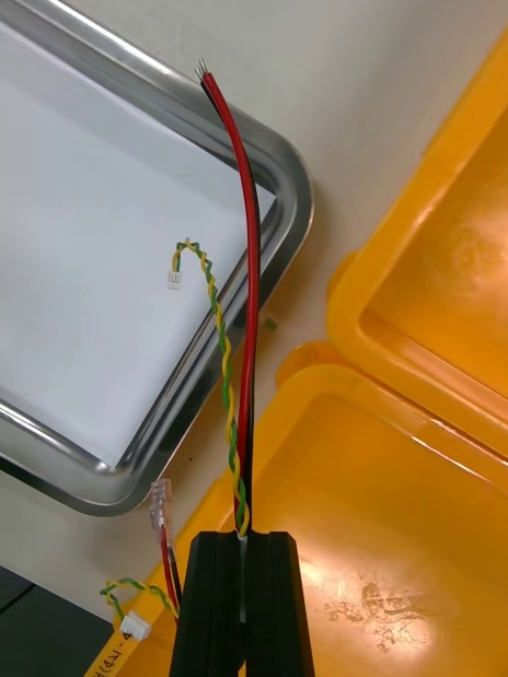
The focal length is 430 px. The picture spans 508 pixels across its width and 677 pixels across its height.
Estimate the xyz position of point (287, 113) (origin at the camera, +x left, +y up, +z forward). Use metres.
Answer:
(-0.018, 0.124, 0.236)

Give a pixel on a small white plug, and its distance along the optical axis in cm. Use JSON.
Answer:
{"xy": [174, 278], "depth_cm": 26.2}

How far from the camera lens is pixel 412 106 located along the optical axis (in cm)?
23.1

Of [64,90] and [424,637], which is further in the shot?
[424,637]

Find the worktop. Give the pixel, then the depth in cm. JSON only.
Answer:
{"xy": [353, 83], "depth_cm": 23.0}

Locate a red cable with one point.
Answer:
(253, 258)

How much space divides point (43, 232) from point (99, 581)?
26.4 centimetres

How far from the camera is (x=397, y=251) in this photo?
0.618 ft

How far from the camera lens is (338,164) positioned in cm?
24.2

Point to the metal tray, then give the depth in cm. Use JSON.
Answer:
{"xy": [291, 194], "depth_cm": 22.3}

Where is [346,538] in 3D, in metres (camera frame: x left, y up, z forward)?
(-0.065, -0.141, 0.305)

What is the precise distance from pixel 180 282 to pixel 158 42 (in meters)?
0.131

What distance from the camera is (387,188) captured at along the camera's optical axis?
0.244 m

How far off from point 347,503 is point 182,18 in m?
0.310

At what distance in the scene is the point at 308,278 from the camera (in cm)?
26.0

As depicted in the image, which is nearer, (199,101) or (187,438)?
(199,101)

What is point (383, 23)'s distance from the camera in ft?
0.725

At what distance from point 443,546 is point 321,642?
12.4cm

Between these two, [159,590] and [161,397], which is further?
[161,397]

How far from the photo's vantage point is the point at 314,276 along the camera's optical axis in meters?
0.259

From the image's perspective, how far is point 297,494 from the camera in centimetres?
29.8
